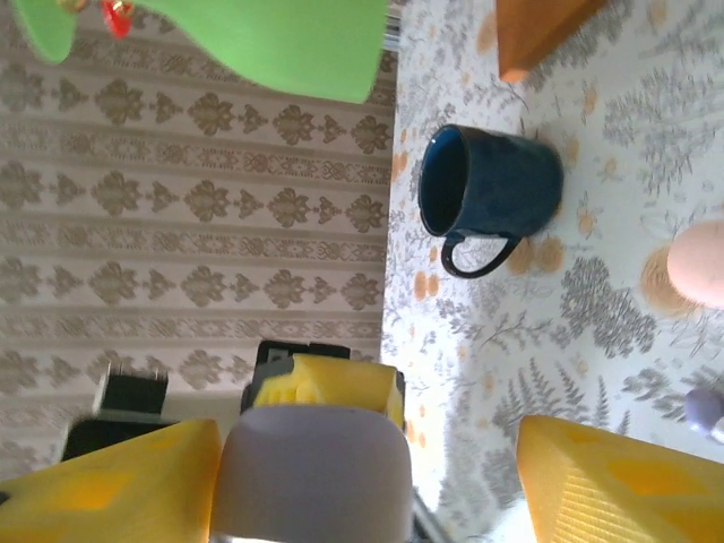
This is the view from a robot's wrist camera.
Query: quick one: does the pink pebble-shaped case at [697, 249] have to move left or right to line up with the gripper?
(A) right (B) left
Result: (B)
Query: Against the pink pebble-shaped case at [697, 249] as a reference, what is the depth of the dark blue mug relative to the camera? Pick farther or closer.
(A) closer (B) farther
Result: (B)
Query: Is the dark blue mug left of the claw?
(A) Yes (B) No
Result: (B)
